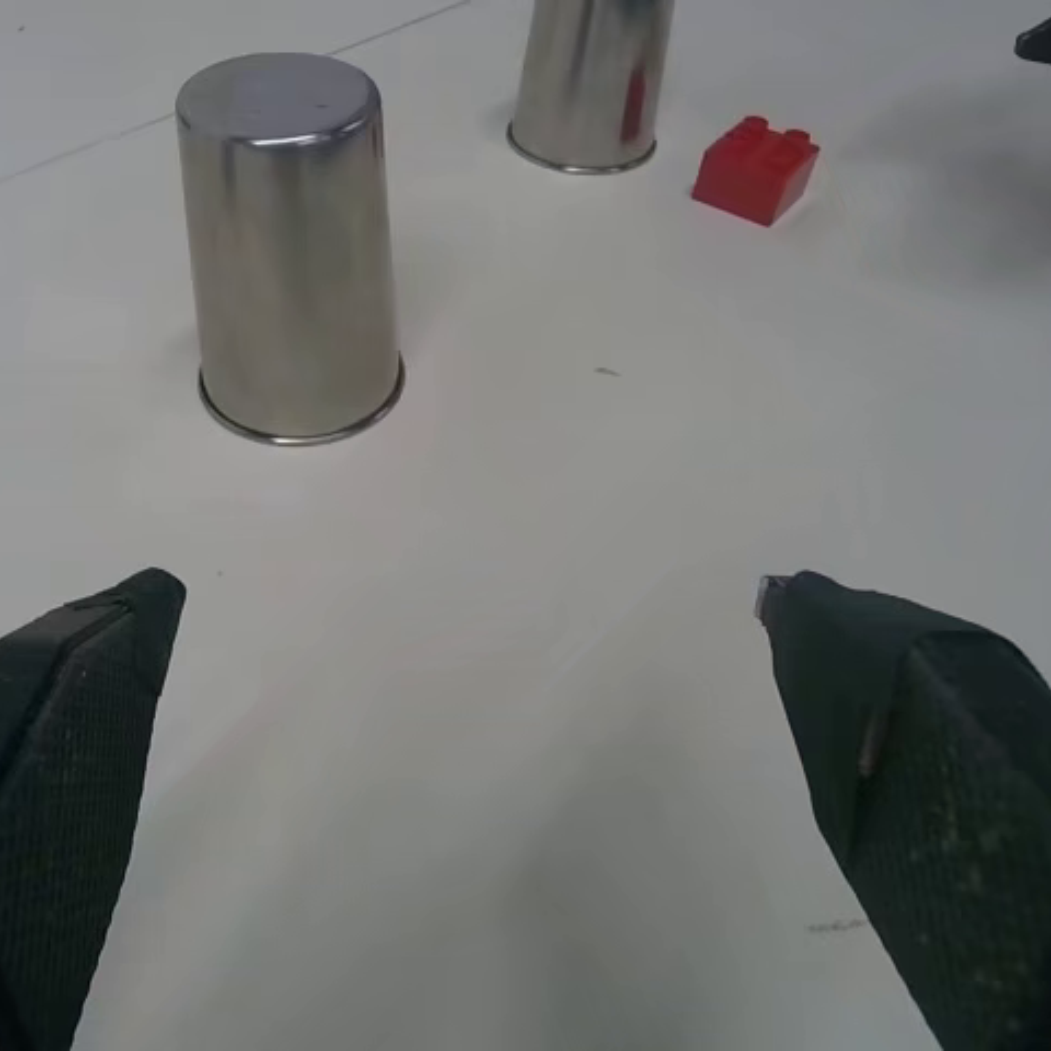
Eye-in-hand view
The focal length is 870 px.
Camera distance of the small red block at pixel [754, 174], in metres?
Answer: ~0.295 metres
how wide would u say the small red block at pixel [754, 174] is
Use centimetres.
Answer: ~3.8 centimetres
